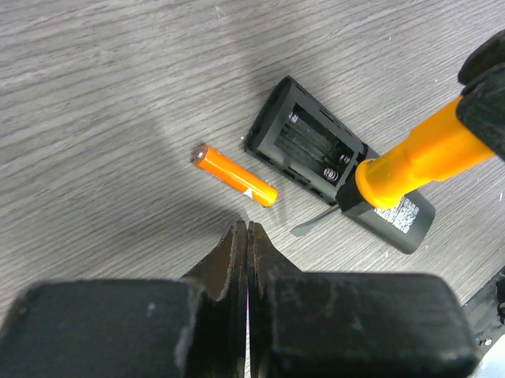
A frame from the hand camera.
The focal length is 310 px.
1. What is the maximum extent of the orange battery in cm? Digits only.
4.4
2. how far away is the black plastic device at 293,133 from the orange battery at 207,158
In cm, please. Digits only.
4.5
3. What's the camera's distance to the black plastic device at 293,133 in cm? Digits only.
14.7
